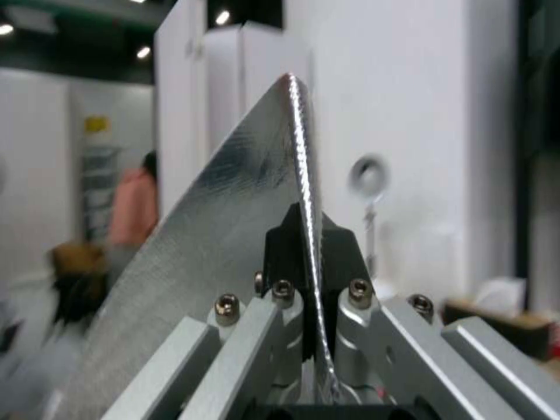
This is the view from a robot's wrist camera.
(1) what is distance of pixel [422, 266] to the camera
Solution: Around 69.3 cm.
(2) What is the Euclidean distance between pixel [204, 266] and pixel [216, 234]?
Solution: They're about 1.5 cm apart.
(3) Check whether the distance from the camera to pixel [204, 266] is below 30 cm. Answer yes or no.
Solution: yes
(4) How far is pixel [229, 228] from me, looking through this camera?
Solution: It's 15.4 cm away.
